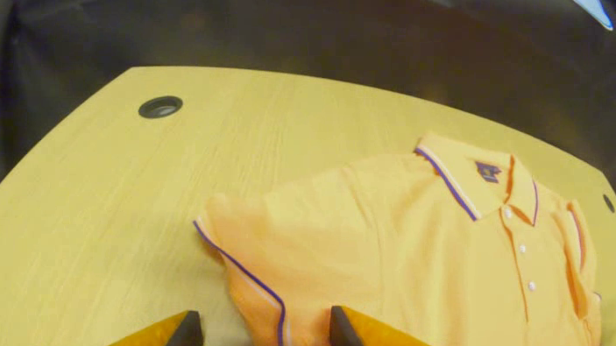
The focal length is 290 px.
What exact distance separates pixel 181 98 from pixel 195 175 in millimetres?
176

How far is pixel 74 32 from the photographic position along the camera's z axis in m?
0.36

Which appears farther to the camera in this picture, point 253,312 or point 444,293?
point 444,293

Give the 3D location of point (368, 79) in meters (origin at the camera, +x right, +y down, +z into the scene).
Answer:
(0.103, -0.174, 0.430)

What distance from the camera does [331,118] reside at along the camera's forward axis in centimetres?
33.9

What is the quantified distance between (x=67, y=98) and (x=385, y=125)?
69.2cm

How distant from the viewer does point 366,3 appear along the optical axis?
334mm

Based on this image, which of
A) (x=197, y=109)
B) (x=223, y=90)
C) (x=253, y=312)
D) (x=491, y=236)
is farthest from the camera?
(x=223, y=90)

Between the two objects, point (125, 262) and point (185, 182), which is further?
point (185, 182)

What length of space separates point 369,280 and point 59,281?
0.21 metres

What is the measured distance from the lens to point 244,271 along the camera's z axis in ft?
0.53

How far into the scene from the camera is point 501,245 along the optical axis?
7.98 inches

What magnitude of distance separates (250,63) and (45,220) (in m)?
0.39

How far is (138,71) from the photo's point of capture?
40.5cm

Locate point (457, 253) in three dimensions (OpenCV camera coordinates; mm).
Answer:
(120, 67, 189)

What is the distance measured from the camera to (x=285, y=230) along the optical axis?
193mm

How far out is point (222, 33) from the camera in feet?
1.26

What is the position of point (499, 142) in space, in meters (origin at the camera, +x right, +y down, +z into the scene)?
(0.323, -0.065, 0.389)

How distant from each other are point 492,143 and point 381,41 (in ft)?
0.81

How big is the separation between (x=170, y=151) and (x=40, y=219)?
146 mm

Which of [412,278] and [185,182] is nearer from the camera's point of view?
[412,278]

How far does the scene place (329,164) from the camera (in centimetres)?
26.4

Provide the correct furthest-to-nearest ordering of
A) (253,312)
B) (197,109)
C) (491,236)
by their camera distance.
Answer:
(197,109) > (491,236) > (253,312)
